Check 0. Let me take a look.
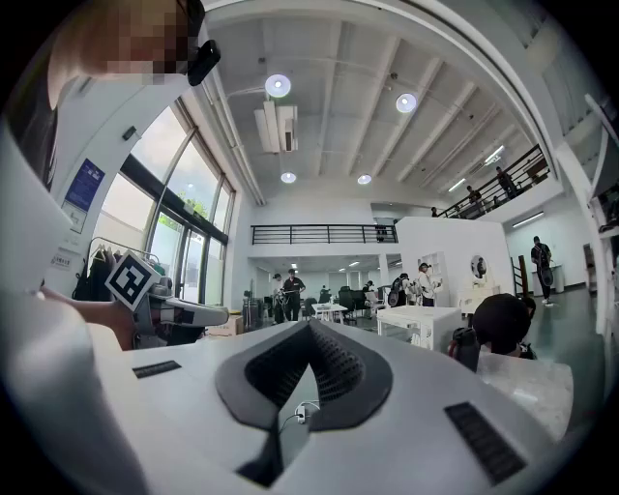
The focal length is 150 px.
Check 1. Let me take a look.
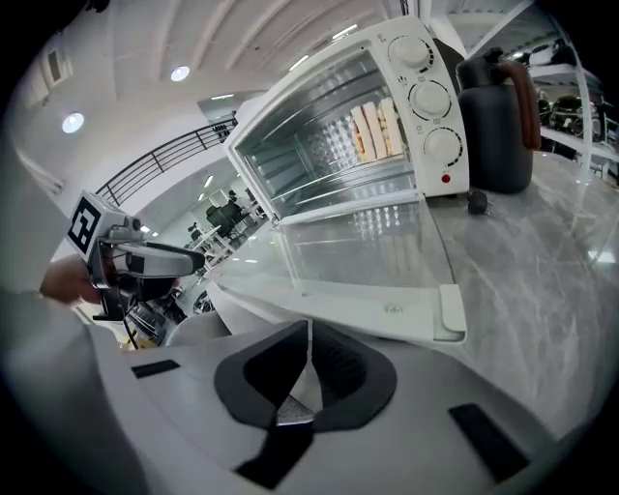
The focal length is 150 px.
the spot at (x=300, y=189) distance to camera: 0.4 m.
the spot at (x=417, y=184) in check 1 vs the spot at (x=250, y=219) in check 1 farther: The spot at (x=250, y=219) in check 1.
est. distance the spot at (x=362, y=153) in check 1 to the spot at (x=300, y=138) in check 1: 0.3 m.
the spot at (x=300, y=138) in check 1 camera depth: 0.4 m.
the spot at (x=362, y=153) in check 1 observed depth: 0.2 m.
